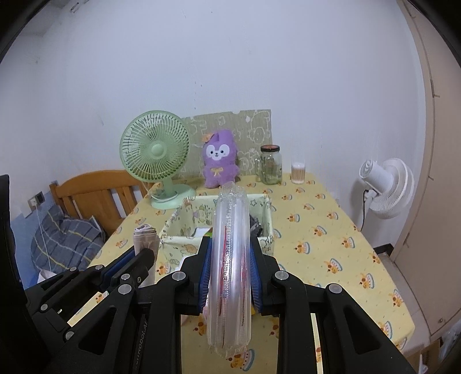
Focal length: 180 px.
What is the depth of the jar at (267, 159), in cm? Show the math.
Real size ~ 14.9 cm
Endpoints: (267, 144), (269, 184)
Apparent size = sqrt((269 - 267)**2 + (184 - 144)**2) = 40 px
Depth = focal length * real size / apparent size = 180 * 14.9 / 40 = 67.0 cm
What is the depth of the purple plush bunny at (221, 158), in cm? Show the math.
Real size ~ 12.3 cm
Endpoints: (203, 160), (236, 157)
Apparent size = sqrt((236 - 203)**2 + (160 - 157)**2) = 33 px
Depth = focal length * real size / apparent size = 180 * 12.3 / 33 = 67.1 cm
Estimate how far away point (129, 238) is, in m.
0.440
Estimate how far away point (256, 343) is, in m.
0.189
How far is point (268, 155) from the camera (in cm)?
61.3
